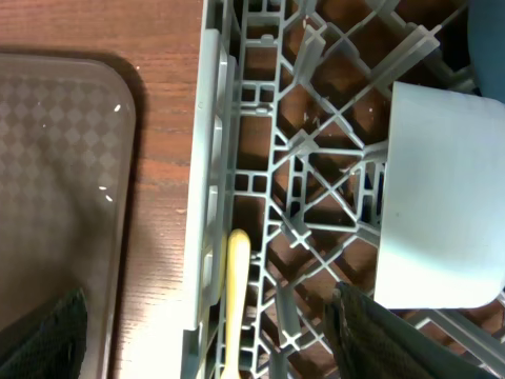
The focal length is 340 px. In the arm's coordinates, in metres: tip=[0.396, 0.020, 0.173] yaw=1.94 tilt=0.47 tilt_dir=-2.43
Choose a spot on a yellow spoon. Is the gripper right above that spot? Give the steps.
Yellow spoon: pixel (239, 253)
Where the gripper would land: (239, 239)
Error right in the image ~ 0.000 m
Error up in the image ~ -0.010 m
Image right, in the arm's axes = (cos(yaw), sin(yaw)) = (cos(1.94), sin(1.94)) = (-0.361, 0.933)
Image up, in the arm's axes = (-sin(yaw), cos(yaw)) = (-0.933, -0.361)
Move = error right * image right + error up * image up = 0.000 * (-0.361, 0.933) + (-0.010) * (-0.933, -0.361) = (0.009, 0.004) m
Target = tip + move = (0.396, 0.020) + (0.009, 0.004) = (0.405, 0.024) m
Length of the move = sqrt(0.009**2 + 0.004**2) = 0.010 m
Lined up (within 0.02 m)? 0.010 < 0.02, so yes
